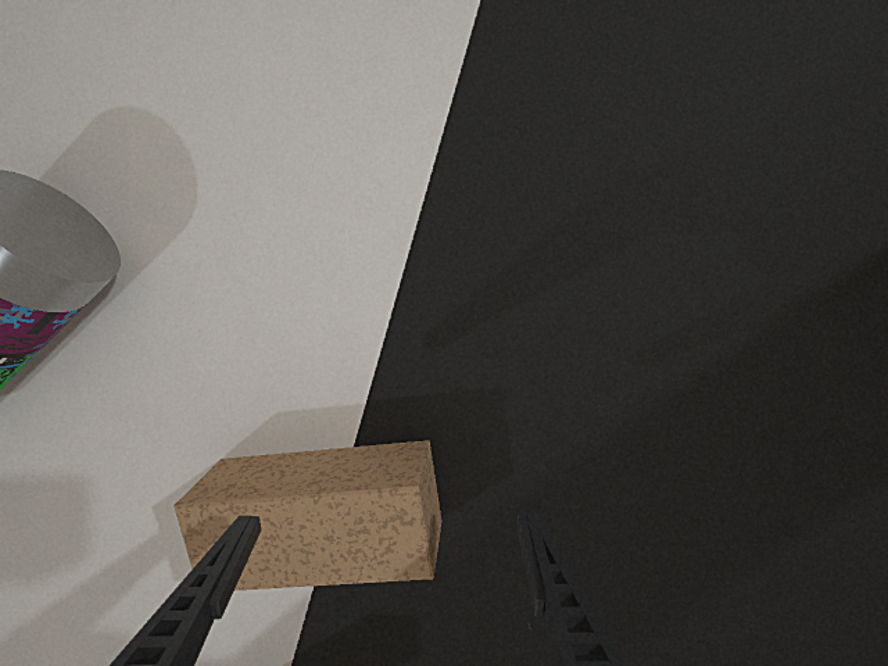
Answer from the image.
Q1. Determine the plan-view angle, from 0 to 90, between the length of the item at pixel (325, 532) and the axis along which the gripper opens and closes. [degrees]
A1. around 7°

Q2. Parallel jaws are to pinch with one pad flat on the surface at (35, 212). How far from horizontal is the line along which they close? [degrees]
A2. around 0°

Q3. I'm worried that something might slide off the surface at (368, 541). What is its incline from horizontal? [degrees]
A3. around 0°

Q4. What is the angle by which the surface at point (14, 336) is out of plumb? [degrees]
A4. around 29°

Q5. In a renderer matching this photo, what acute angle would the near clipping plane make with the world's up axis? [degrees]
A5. around 75°

